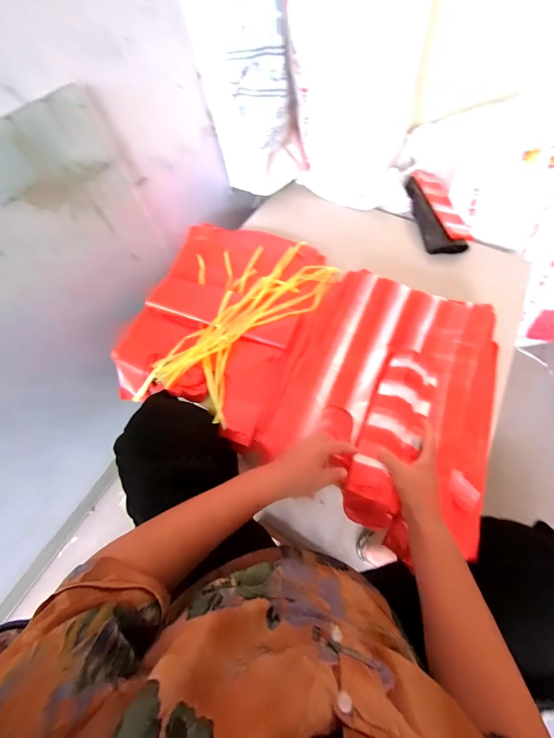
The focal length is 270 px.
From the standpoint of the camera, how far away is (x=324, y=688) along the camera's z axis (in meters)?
0.19

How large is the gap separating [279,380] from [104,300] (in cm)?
50.2

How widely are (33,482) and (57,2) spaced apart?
1.05 meters

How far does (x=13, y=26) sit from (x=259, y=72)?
1.448 feet

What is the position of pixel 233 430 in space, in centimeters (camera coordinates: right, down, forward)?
(-8.5, 12.1, 52.4)

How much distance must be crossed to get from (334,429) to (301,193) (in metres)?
0.77

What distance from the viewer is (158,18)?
0.50 m

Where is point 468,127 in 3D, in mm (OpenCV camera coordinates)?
(576, -726, 802)

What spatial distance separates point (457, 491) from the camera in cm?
46.9

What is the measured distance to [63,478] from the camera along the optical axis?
87.0cm

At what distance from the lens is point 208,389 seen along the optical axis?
549mm

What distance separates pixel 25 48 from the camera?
0.40 meters

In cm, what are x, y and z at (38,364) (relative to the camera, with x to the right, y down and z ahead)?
(-59.1, -1.1, 65.9)

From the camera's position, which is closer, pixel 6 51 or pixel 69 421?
pixel 6 51

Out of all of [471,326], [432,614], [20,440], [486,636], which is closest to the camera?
[486,636]

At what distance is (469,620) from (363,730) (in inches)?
8.97

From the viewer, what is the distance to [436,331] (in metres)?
0.60

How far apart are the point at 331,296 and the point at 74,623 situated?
2.168ft

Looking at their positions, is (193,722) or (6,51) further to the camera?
(6,51)

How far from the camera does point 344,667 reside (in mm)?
211

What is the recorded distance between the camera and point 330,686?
19.5 centimetres

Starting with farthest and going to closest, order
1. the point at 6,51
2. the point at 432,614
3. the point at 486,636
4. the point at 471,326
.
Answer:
the point at 471,326
the point at 6,51
the point at 432,614
the point at 486,636

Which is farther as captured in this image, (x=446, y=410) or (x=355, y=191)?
(x=355, y=191)
